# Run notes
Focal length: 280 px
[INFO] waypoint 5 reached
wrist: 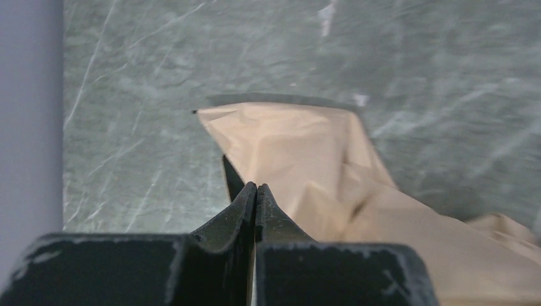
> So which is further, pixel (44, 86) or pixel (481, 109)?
pixel (44, 86)
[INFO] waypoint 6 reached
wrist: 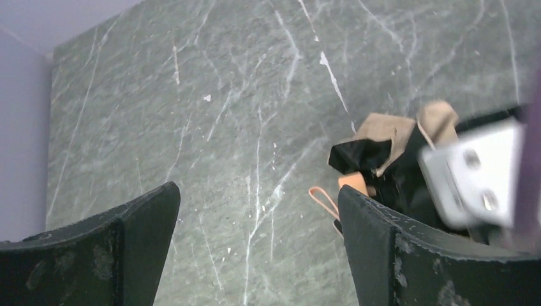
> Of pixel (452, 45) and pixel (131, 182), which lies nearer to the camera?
pixel (452, 45)
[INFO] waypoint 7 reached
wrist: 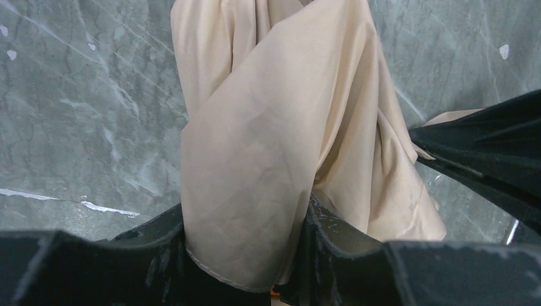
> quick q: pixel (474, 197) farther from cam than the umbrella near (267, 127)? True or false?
True.
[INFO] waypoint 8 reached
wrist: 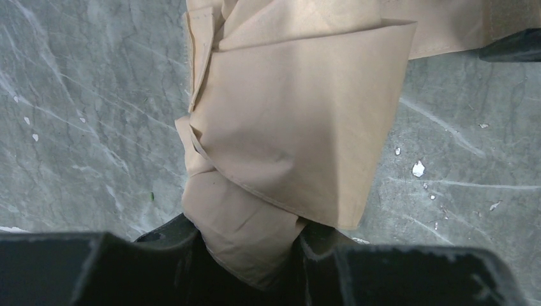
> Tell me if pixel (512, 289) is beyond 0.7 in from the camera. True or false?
True.
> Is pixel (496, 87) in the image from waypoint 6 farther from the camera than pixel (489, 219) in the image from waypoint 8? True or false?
True.
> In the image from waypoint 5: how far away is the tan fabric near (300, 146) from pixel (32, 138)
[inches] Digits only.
12
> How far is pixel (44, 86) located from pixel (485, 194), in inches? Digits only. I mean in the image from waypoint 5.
19
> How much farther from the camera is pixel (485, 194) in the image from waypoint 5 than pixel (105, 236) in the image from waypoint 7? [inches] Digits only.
3
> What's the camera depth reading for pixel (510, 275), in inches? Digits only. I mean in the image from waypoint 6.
2
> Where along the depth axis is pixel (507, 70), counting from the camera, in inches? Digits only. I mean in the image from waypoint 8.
5
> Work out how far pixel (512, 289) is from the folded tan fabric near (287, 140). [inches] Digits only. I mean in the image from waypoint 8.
2
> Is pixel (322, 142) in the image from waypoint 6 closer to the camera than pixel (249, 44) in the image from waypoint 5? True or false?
False.
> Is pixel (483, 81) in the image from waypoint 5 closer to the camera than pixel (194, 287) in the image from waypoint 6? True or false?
True.
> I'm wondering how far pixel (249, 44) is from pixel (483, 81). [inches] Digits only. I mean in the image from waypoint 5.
8
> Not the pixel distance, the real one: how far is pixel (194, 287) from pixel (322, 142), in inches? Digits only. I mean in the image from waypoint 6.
10
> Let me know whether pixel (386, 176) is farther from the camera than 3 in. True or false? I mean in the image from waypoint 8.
True.
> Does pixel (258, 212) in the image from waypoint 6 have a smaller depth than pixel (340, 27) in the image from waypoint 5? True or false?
False.
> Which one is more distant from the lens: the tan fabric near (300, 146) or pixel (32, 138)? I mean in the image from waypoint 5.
pixel (32, 138)
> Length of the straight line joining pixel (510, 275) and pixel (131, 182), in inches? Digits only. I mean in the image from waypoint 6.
18
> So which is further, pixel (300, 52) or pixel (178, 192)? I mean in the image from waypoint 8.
pixel (178, 192)
